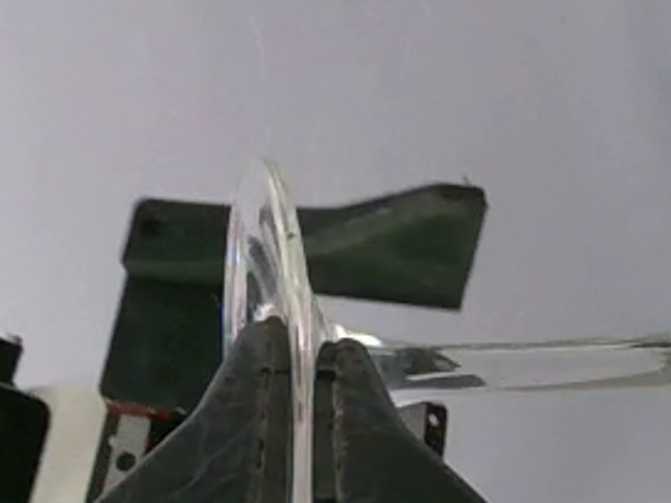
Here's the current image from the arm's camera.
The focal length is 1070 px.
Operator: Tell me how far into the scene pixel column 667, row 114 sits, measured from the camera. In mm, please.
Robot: 837 mm
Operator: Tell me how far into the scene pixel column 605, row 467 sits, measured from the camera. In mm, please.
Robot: 832 mm
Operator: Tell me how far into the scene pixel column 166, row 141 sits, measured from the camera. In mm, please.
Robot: 796 mm
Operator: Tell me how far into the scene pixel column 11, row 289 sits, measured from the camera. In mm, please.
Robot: 773 mm
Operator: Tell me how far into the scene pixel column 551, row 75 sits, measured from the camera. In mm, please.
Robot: 839 mm
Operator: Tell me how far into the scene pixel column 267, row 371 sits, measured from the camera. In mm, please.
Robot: 119 mm
